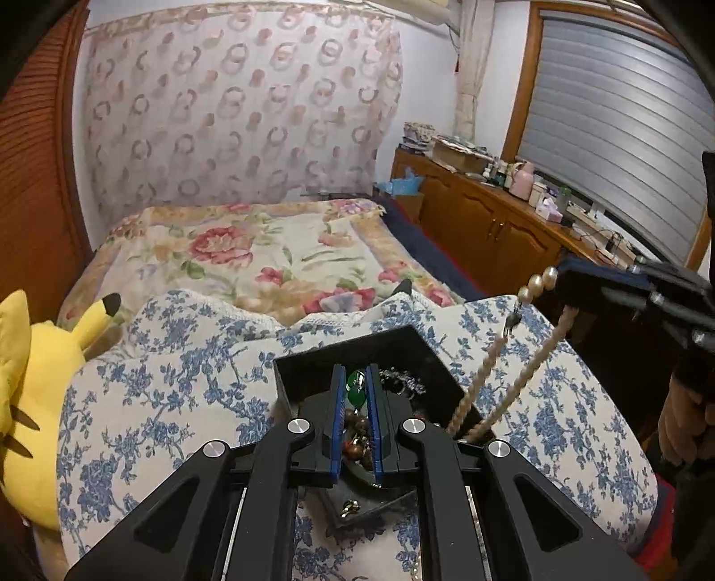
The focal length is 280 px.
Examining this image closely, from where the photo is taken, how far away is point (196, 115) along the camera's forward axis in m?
1.225

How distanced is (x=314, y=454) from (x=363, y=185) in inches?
87.18

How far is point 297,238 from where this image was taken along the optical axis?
1.026m

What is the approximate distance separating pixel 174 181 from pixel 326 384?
1.929 meters

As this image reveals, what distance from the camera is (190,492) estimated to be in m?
0.050

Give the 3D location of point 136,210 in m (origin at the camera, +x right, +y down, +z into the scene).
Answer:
(-1.566, -0.667, 1.391)

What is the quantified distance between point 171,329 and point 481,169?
1.838m

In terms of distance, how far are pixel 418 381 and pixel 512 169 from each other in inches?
67.60

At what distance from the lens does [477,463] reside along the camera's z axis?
2.60 inches

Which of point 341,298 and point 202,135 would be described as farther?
point 202,135

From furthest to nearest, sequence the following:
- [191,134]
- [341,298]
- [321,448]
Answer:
[191,134], [341,298], [321,448]

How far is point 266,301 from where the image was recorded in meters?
0.712

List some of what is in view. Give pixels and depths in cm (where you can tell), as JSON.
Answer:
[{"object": "silver chain", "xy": [402, 380]}, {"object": "blue-flowered quilt", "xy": [178, 384], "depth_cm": 21.6}, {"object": "green pendant", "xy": [355, 388]}, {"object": "wooden cabinet", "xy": [491, 223], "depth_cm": 135.3}, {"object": "yellow plush toy", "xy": [31, 380]}, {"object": "black open jewelry box", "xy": [312, 366], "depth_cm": 21.5}]

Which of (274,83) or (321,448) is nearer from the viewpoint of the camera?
(321,448)

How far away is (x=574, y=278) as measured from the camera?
87mm

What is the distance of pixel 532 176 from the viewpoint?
1266 mm

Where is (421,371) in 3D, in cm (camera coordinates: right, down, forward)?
(5.8, 6.0, 24.0)

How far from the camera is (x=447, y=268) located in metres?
1.010
